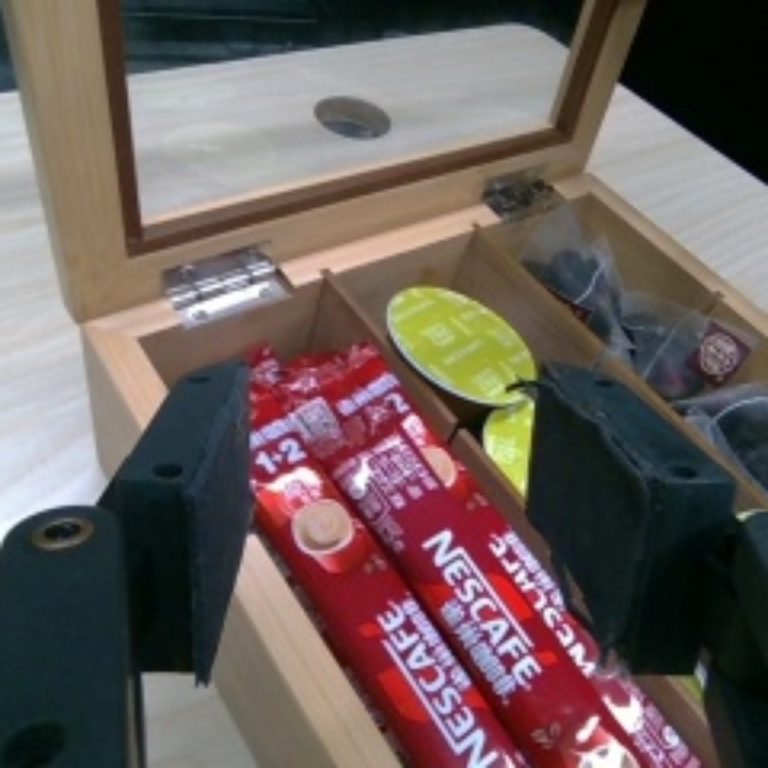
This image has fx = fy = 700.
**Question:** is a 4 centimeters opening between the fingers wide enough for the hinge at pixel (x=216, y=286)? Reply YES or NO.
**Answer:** YES

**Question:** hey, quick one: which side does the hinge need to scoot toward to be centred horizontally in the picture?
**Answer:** right

